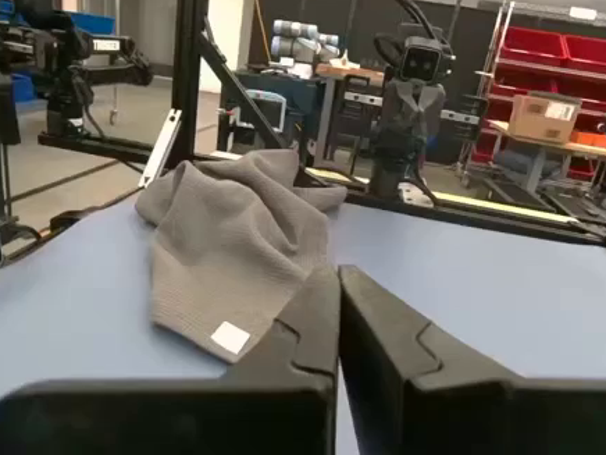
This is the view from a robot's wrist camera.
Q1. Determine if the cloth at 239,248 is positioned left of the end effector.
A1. Yes

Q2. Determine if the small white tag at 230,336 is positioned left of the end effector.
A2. Yes

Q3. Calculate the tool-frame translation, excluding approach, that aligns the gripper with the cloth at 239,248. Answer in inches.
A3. Left 2.7 inches / down 5.8 inches

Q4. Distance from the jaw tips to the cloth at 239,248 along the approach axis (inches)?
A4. 12.8 inches

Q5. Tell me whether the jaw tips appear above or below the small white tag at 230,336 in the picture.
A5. Above

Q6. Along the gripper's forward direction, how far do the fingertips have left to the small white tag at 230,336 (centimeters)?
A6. 21.0 centimeters

